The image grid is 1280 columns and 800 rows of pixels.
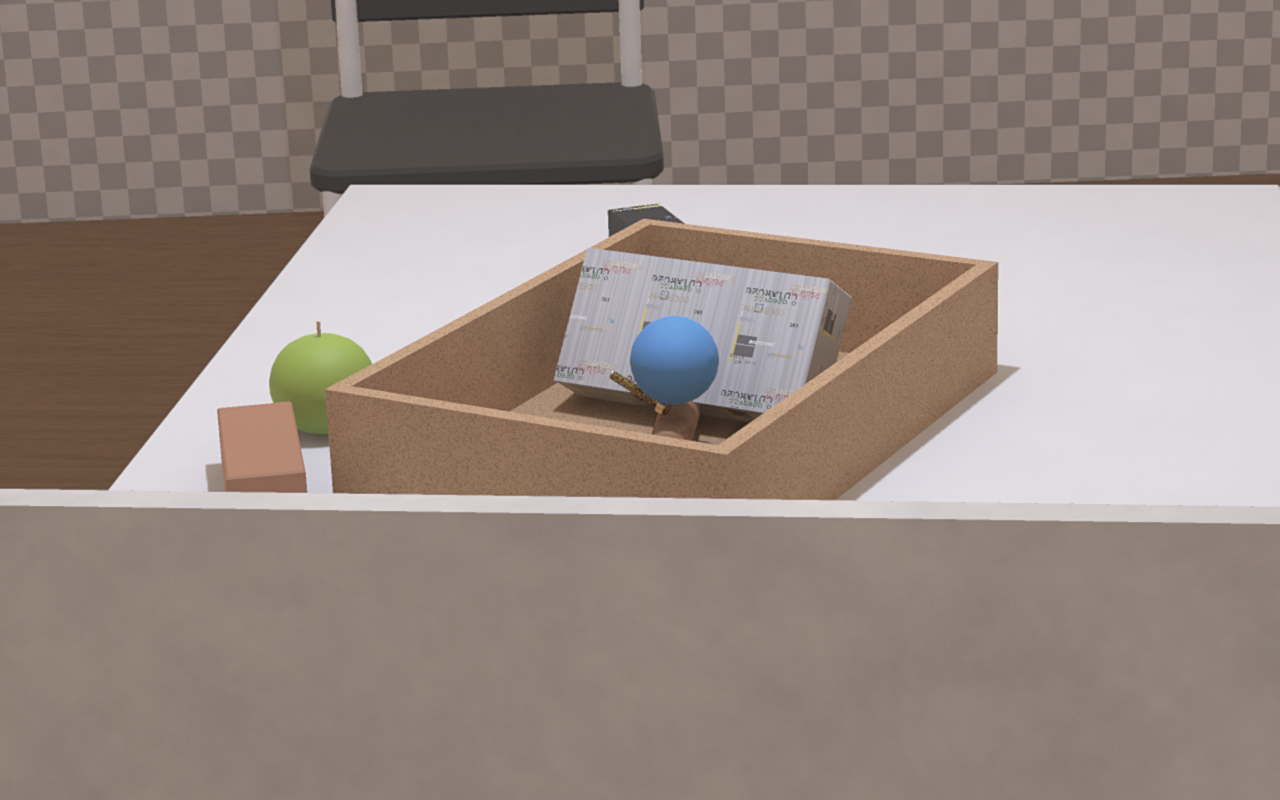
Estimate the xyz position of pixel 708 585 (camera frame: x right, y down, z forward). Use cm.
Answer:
(3.0, 8.2, 127.9)

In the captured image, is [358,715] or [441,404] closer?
[358,715]

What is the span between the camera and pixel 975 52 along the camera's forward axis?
16.463ft

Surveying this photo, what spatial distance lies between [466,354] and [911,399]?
0.897 ft

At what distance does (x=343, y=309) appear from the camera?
2.054 m

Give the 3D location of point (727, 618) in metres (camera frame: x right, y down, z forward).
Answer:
(0.039, 0.097, 1.283)

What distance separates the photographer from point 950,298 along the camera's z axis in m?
1.792

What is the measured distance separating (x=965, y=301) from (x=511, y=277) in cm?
42.2

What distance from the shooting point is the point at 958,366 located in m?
1.820

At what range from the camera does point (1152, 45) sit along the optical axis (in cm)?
502.3

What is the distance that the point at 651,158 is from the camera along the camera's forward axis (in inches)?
140.56

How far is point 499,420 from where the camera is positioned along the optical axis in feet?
5.286

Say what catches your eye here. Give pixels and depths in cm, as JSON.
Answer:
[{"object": "ball", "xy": [674, 360], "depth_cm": 170.4}, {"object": "block", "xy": [261, 449], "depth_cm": 168.6}]

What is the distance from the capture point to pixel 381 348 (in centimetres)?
196.8

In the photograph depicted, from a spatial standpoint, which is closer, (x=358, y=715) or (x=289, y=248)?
(x=358, y=715)

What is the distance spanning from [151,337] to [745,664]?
3.255 metres

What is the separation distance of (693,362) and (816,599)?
44.8 centimetres

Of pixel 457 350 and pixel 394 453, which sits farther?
pixel 457 350
